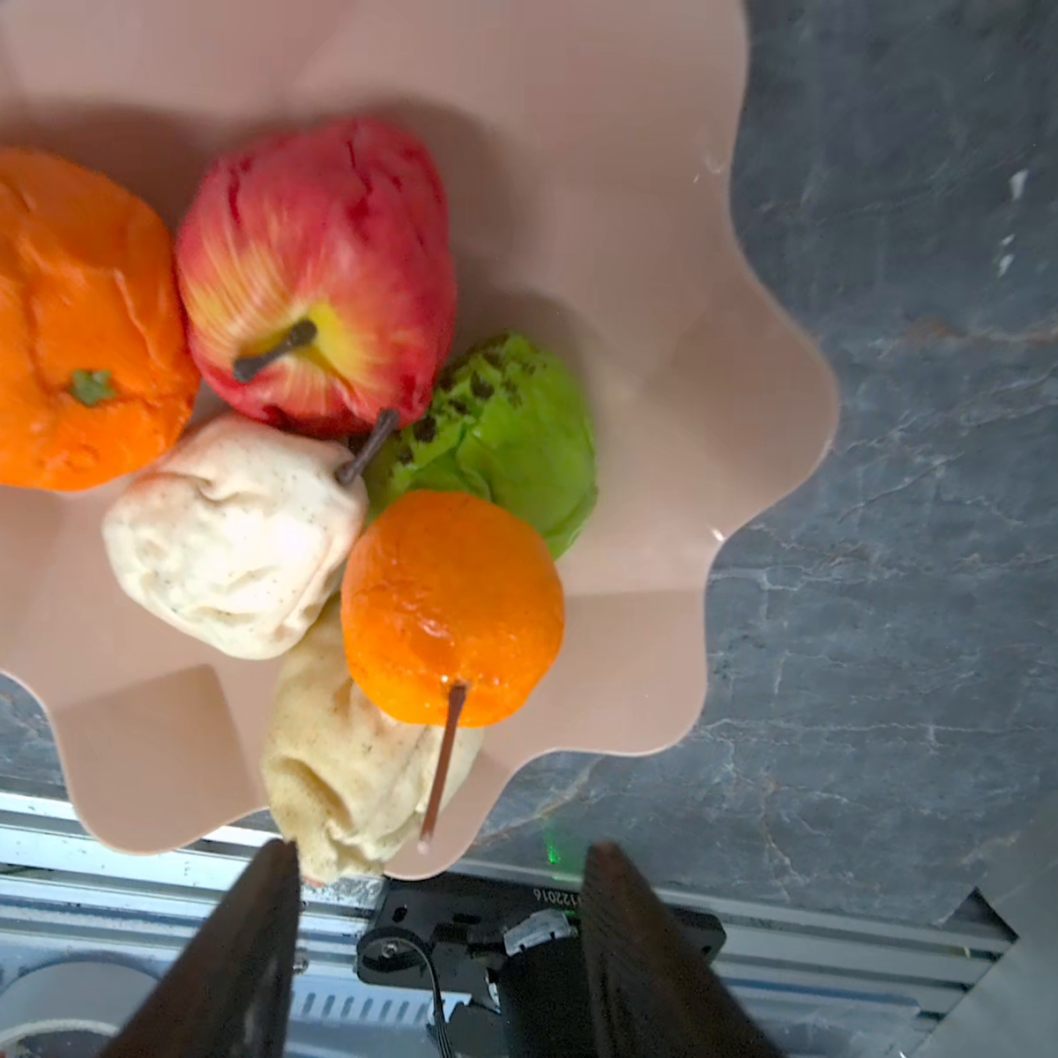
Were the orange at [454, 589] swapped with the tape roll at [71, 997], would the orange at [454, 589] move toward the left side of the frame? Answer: yes
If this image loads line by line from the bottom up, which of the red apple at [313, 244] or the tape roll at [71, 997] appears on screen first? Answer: the tape roll
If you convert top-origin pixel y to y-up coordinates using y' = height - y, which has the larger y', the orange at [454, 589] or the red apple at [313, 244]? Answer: the red apple
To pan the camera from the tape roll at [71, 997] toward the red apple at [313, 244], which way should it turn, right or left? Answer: right
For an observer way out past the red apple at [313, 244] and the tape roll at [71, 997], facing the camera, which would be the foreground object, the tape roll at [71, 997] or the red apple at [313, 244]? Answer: the tape roll
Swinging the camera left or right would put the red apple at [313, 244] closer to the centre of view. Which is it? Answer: left
